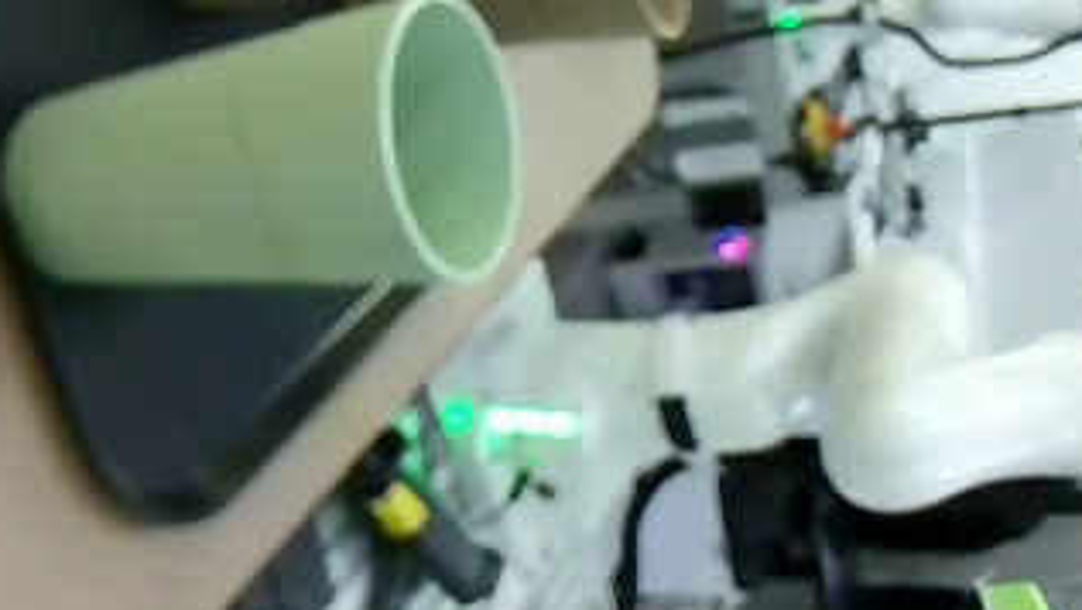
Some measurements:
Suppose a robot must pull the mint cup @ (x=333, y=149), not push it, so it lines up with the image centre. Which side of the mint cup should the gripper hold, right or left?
Right
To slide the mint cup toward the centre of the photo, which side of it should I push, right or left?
Left
